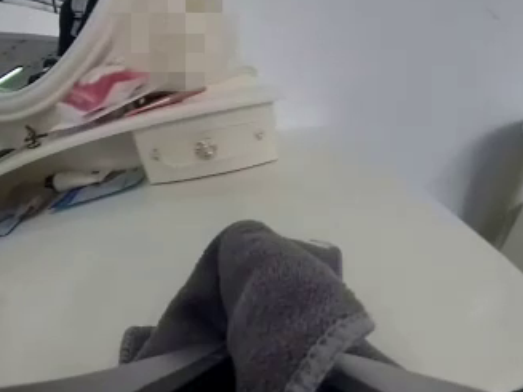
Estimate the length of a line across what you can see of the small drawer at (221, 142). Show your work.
Actual span: about 16.7 cm
Edge pixels: (142, 158), (274, 132)
Span in pixels = sqrt((274 - 142)^2 + (158 - 132)^2) = 135 px
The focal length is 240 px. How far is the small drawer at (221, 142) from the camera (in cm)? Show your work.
Distance from the camera = focal length * actual span / span in pixels = 240 * 16.7 / 135 = 29.7 cm
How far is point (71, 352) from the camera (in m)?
0.123
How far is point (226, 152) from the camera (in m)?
0.281
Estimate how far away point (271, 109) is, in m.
0.271
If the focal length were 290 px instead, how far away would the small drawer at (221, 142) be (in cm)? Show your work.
Distance from the camera = focal length * actual span / span in pixels = 290 * 16.7 / 135 = 35.9 cm
